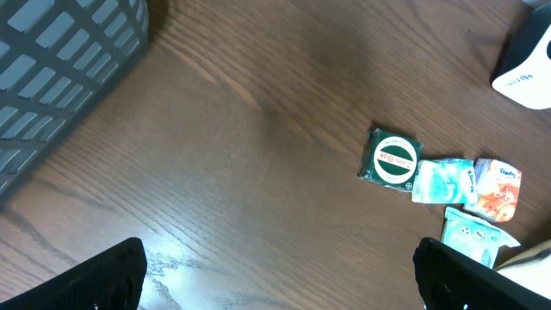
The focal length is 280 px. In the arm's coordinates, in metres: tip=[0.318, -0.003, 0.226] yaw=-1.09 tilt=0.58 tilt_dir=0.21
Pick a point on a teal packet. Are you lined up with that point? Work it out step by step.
Teal packet: pixel (471, 236)
Where the gripper would land: (241, 204)
Error right in the image ≈ 0.284 m
Error up in the image ≈ -0.038 m
Image right, in the arm's axes = (cos(yaw), sin(yaw)) = (cos(-1.09), sin(-1.09)) = (0.462, -0.887)
Image up, in the arm's axes = (-sin(yaw), cos(yaw)) = (0.887, 0.462)
Move = error right · image right + error up · image up = 0.284 · (0.462, -0.887) + (-0.038) · (0.887, 0.462) = (0.098, -0.269) m
New position = tip + move = (0.318, -0.003) + (0.098, -0.269) = (0.416, -0.272) m
Distance to move = √(0.098² + (-0.269)²) = 0.286 m
Lined up (within 0.02 m)? 0.286 ≥ 0.02, so no
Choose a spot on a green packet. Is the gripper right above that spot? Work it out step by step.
Green packet: pixel (391, 155)
Where the gripper would land: (241, 204)
Error right in the image ≈ 0.172 m
Error up in the image ≈ 0.060 m
Image right, in the arm's axes = (cos(yaw), sin(yaw)) = (cos(-1.09), sin(-1.09)) = (0.462, -0.887)
Image up, in the arm's axes = (-sin(yaw), cos(yaw)) = (0.887, 0.462)
Move = error right · image right + error up · image up = 0.172 · (0.462, -0.887) + 0.060 · (0.887, 0.462) = (0.133, -0.125) m
New position = tip + move = (0.318, -0.003) + (0.133, -0.125) = (0.451, -0.128) m
Distance to move = √(0.133² + (-0.125)²) = 0.183 m
Lined up (within 0.02 m)? 0.183 ≥ 0.02, so no
